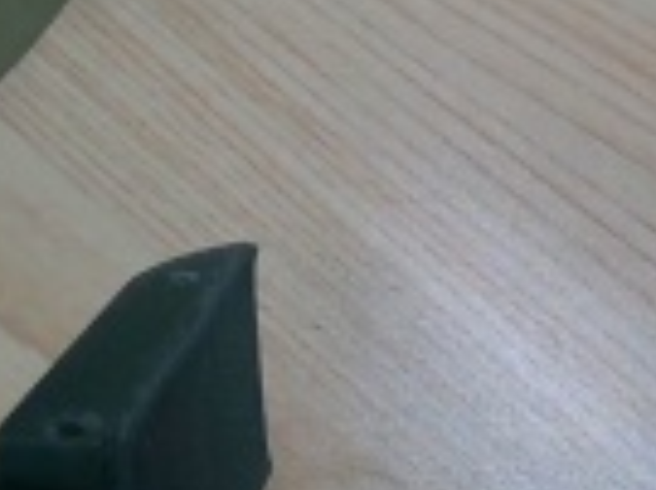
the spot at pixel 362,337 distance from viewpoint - 12.7 centimeters.
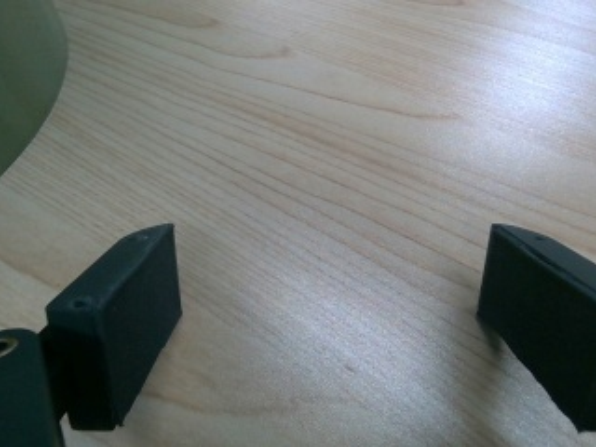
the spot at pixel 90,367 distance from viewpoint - 6.2 centimeters.
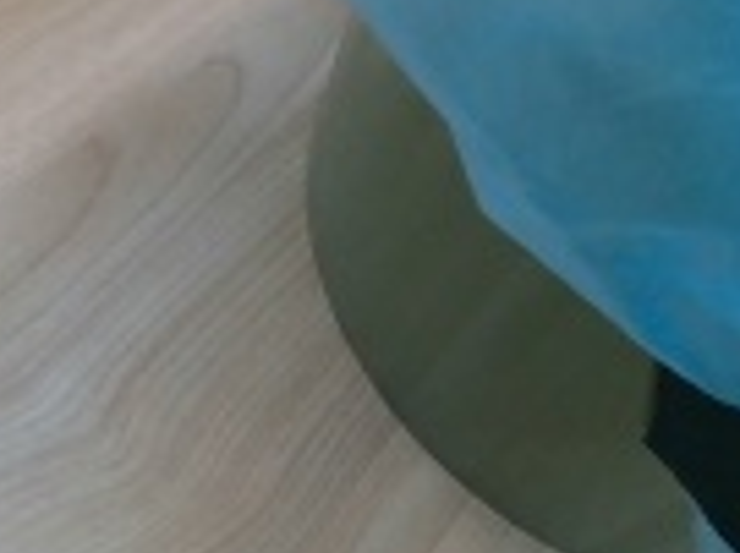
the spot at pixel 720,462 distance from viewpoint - 9.5 centimeters.
